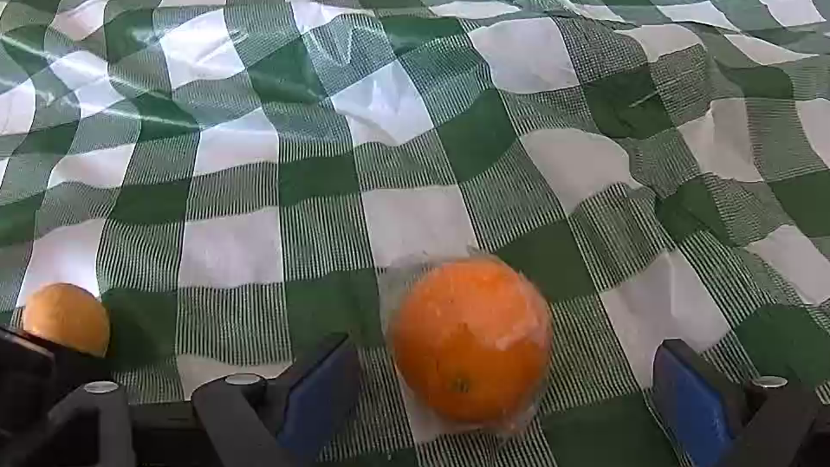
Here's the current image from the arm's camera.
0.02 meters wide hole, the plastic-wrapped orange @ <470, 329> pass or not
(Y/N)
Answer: N.
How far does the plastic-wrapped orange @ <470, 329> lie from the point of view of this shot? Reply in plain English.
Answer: The distance from the camera to the plastic-wrapped orange @ <470, 329> is 0.139 meters.
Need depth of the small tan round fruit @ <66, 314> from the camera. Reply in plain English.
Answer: The small tan round fruit @ <66, 314> has a depth from the camera of 0.138 meters.
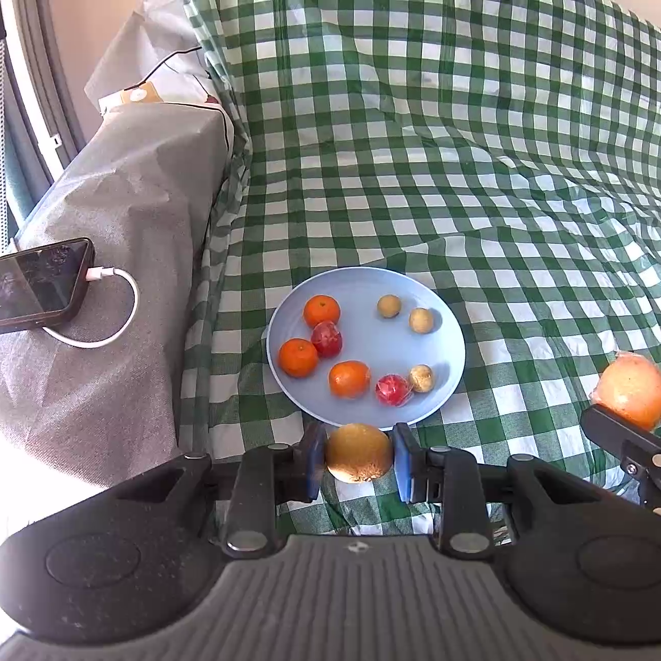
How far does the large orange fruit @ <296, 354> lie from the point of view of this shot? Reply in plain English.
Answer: The distance from the camera to the large orange fruit @ <296, 354> is 0.349 meters.
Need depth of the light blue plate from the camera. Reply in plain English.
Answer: The light blue plate has a depth from the camera of 0.394 meters.
